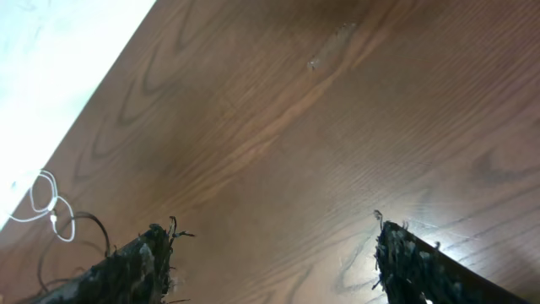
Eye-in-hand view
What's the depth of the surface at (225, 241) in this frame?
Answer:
The camera is 46.2 cm from the surface at (225, 241).
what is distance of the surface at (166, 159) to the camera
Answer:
About 50.7 cm.
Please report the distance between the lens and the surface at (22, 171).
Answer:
About 64.5 cm.
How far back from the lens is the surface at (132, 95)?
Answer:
Roughly 53.7 cm from the viewpoint.
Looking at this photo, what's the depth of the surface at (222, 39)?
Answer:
The camera is 44.8 cm from the surface at (222, 39).
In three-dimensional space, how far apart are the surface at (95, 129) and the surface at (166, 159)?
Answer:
Roughly 20.9 cm.
